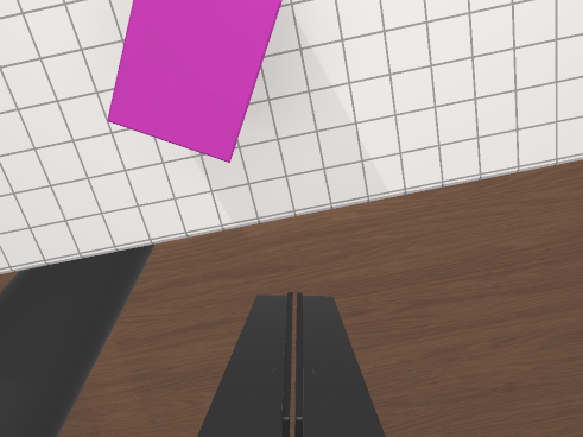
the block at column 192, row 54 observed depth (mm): 167
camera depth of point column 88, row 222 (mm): 252
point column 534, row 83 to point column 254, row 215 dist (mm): 132
